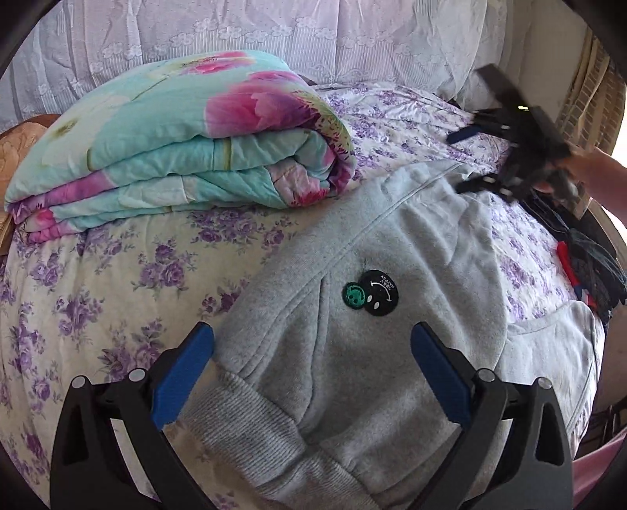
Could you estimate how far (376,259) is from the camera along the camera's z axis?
7.89 inches

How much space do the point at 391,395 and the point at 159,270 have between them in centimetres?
19.3

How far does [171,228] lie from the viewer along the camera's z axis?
0.641 feet

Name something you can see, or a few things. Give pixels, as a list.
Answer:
- orange cushion [12,156]
- flowered bedsheet [98,294]
- white lace-covered headboard [274,35]

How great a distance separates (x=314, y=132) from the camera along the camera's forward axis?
20.4 centimetres

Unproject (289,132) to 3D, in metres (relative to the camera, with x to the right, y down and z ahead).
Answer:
(-0.020, -0.115, 0.200)

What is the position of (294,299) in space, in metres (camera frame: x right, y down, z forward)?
(-0.010, 0.025, 0.143)

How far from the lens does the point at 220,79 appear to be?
8.29 inches

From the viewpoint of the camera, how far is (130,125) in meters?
0.149

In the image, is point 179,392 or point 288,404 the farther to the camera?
point 288,404

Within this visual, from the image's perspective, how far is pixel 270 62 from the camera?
0.309 metres

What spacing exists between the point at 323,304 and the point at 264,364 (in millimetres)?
57

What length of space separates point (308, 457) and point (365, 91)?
2.159 ft

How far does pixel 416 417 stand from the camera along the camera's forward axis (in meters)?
0.114

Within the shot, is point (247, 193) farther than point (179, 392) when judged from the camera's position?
Yes

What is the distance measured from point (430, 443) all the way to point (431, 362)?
72mm

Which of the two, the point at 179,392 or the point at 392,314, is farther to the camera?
the point at 392,314

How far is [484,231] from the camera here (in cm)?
29.8
